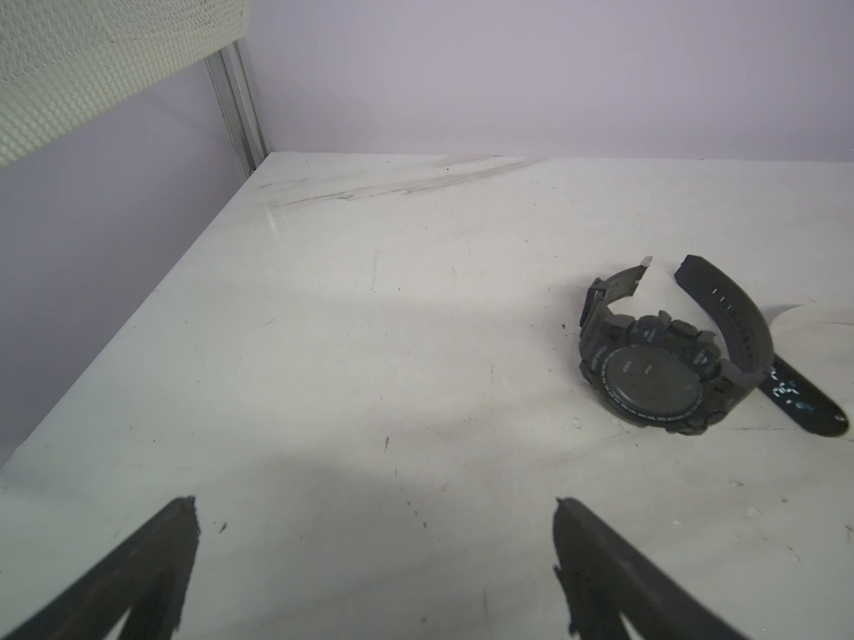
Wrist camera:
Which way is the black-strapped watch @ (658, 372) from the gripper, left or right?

right

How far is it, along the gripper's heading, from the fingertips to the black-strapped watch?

2.7 inches

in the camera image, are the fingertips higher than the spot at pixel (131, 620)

yes

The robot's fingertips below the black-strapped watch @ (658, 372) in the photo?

yes

